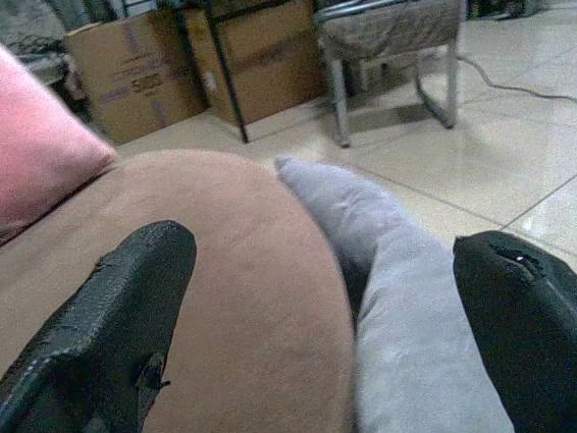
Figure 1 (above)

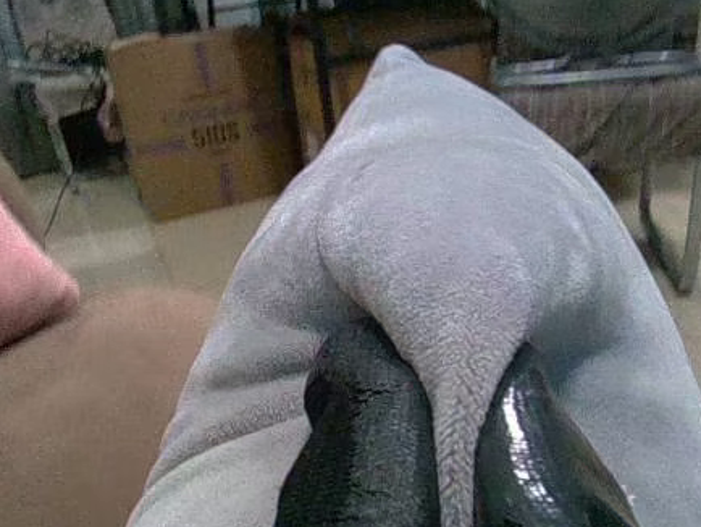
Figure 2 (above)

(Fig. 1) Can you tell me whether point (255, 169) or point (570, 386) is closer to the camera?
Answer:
Point (570, 386) is nearer.
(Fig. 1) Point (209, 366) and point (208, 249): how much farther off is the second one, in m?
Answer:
Something like 0.103 m.
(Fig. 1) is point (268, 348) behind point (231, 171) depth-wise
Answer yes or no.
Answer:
no
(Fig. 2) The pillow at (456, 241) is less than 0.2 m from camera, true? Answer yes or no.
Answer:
yes
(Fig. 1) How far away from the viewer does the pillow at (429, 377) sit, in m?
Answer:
The camera is 0.269 m from the pillow at (429, 377).
